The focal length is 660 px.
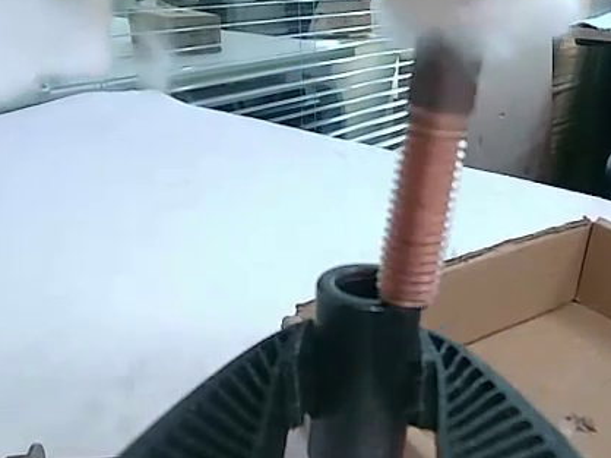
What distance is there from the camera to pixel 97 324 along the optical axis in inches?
11.67

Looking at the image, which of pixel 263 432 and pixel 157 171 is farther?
pixel 157 171

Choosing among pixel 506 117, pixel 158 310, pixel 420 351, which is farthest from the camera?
pixel 506 117

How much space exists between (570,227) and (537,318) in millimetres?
43

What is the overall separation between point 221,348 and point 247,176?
209 millimetres

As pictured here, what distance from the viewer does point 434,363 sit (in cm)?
11.6

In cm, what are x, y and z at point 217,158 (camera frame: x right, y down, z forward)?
(-6.5, -5.2, 50.2)

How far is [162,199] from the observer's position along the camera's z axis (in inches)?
16.80

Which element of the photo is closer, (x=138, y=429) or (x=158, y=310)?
(x=138, y=429)

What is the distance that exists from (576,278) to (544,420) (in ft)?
0.682

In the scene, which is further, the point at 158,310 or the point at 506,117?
the point at 506,117

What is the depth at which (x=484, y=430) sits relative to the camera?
96 millimetres

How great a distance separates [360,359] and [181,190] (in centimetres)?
34.1

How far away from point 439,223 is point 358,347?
0.089ft

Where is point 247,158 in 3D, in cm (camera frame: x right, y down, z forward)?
(-4.3, -5.2, 50.2)

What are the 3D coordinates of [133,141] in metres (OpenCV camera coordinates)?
(-0.134, -0.069, 0.542)

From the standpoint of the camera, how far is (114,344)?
0.923 feet

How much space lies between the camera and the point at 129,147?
20.84 inches

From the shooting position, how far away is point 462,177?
1.506 feet

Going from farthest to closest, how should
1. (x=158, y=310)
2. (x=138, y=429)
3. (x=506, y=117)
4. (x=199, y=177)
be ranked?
(x=506, y=117) > (x=199, y=177) > (x=158, y=310) > (x=138, y=429)

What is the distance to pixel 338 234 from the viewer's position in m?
0.376

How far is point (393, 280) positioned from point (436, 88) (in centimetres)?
3.4

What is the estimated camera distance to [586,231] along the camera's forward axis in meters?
0.278
